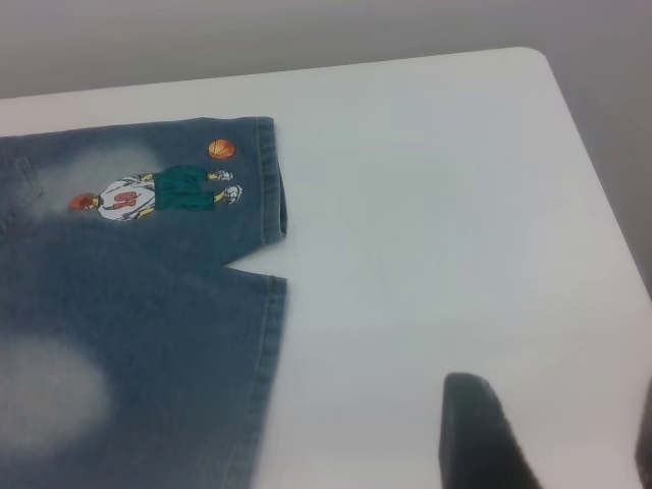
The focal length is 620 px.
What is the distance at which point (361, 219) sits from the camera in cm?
57.1

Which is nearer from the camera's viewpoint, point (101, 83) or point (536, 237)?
point (536, 237)

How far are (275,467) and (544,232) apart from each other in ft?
0.988

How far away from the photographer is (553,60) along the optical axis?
78.5 cm

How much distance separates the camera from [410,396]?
1.497 feet

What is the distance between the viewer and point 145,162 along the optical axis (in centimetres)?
64.3

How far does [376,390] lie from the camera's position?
1.514ft

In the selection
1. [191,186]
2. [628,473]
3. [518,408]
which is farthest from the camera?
[191,186]

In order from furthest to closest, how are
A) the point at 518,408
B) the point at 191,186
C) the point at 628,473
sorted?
the point at 191,186, the point at 628,473, the point at 518,408

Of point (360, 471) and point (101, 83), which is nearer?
point (360, 471)

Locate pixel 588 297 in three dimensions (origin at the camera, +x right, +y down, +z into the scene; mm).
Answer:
(213, 38, 497)

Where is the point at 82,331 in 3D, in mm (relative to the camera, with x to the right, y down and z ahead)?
(-195, 67, 510)

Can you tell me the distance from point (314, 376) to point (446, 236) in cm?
17.7

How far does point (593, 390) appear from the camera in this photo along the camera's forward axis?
0.448 metres

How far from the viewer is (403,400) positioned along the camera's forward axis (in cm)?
45.5

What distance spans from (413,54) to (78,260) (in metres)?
0.477

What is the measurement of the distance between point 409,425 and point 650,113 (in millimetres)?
608

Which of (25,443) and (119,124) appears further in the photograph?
(119,124)

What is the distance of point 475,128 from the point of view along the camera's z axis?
63.7 cm

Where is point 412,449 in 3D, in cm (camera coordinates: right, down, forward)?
(6.3, 13.9, 43.2)

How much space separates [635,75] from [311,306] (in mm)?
551

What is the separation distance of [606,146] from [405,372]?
0.568 m

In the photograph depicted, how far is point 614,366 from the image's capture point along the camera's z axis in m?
0.458
